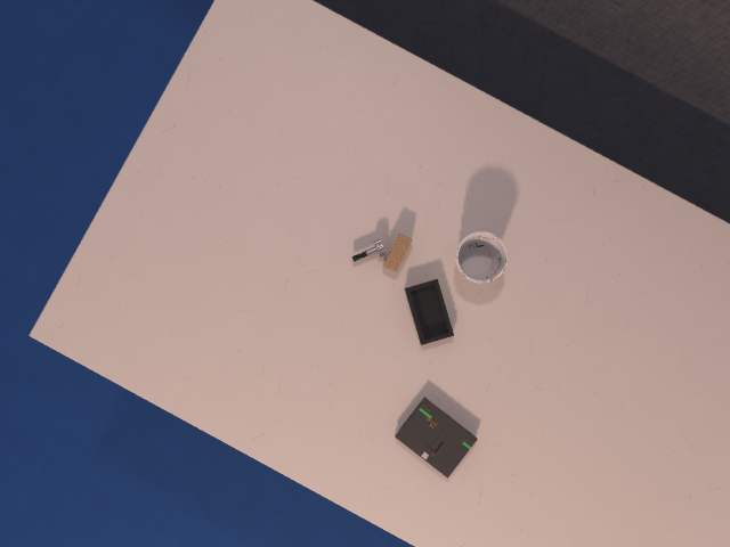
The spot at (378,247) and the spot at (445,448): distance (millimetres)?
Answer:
346
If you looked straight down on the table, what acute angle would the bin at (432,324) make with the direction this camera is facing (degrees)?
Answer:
17
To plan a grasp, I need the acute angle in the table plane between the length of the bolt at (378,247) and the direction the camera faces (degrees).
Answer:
66
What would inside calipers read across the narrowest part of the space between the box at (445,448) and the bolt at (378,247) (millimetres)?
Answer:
244
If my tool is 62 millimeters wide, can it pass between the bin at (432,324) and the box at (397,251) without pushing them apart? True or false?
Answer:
False
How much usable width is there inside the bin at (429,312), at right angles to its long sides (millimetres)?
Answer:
42
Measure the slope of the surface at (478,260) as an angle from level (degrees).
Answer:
0
